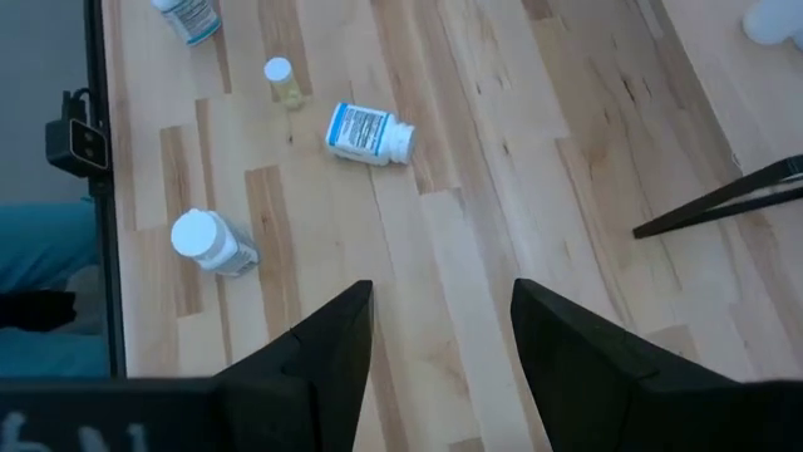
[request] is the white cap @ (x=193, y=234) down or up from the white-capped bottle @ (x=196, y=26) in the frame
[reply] down
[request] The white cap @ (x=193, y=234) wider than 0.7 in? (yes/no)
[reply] yes
